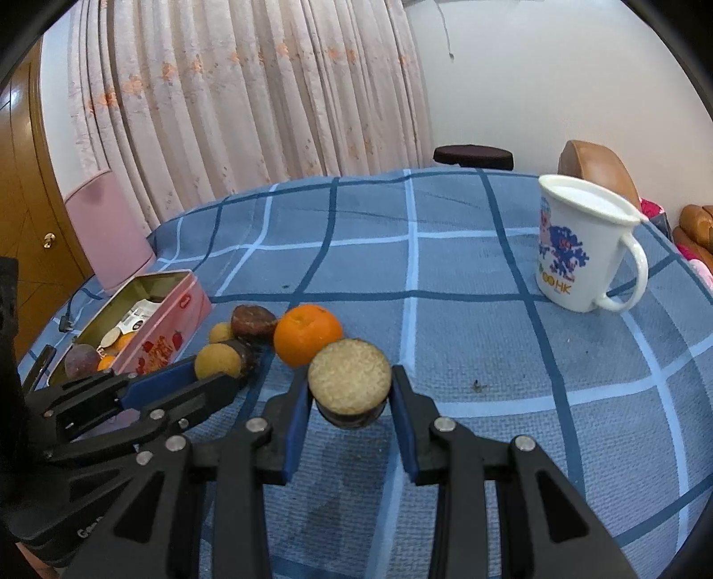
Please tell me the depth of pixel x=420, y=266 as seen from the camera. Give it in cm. 25.1 cm.
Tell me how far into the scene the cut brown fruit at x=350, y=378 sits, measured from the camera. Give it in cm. 10.3 cm.
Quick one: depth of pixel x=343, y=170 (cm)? 152.2 cm.
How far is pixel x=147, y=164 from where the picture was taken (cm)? 75.4 cm.
